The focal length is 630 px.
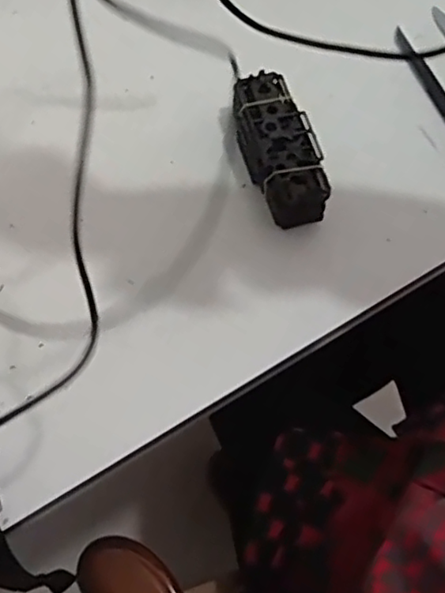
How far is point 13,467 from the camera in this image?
419 millimetres

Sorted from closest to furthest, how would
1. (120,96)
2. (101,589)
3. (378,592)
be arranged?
(378,592), (101,589), (120,96)

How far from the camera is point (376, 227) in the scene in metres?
0.491

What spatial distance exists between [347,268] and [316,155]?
88 mm

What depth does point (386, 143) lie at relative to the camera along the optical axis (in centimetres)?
52.7

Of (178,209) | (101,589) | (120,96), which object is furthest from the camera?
(120,96)

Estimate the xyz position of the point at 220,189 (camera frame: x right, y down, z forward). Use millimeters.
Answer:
(-2, -86, 498)

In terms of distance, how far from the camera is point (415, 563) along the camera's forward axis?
0.305 metres

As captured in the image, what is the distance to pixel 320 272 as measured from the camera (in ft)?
1.581

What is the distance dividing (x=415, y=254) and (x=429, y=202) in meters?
0.051

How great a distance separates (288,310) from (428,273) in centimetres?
11.0

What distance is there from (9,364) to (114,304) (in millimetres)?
84

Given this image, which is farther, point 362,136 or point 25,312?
point 362,136

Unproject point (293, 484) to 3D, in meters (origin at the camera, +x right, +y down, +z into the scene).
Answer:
(0.064, 0.171, 0.590)

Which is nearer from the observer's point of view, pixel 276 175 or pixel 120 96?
pixel 276 175

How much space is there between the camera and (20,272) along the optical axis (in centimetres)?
46.3

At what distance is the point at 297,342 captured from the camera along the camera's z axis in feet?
1.513

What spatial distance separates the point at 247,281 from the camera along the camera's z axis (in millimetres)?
476

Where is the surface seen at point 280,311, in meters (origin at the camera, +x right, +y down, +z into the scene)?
(0.043, 0.011, 0.469)

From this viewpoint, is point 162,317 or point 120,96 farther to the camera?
point 120,96

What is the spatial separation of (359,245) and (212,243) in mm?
113

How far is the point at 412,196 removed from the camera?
0.505 meters

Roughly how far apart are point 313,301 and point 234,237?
7.7 cm
